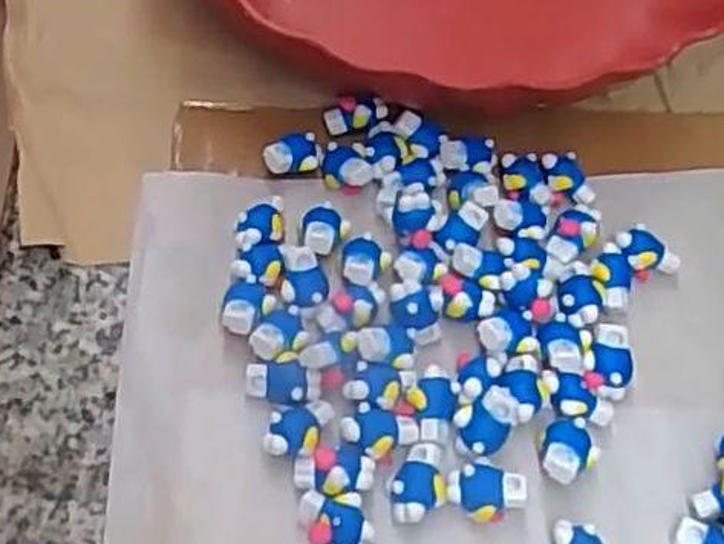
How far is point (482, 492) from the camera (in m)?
0.249
